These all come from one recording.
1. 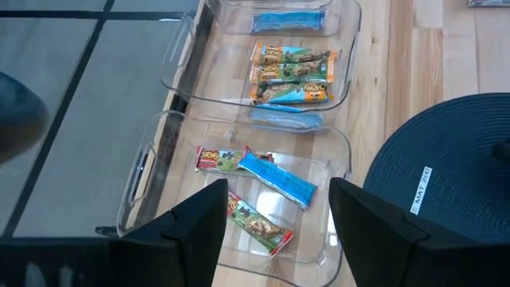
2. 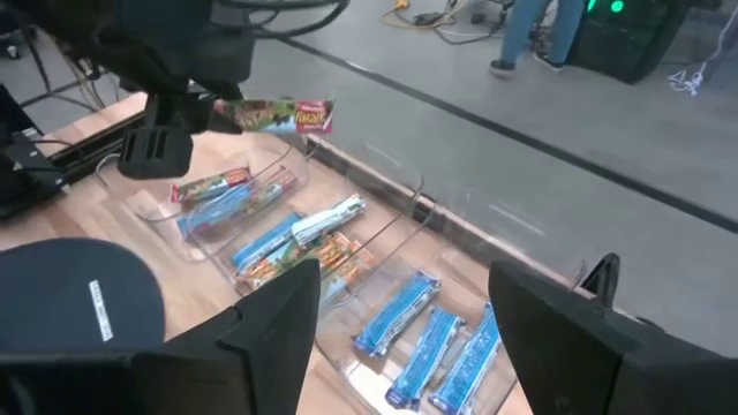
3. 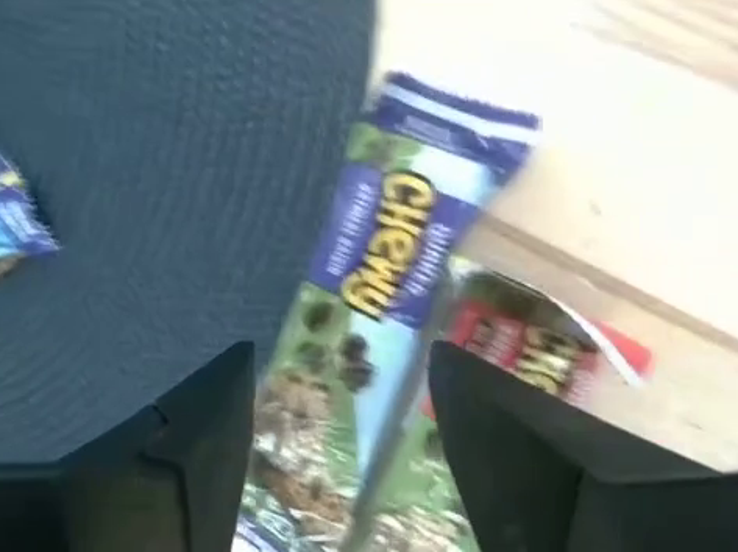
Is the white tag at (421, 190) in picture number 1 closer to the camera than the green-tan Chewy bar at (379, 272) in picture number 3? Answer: no
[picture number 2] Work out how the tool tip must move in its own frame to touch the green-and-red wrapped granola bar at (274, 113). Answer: left by 105 millimeters / up by 14 millimeters / forward by 281 millimeters
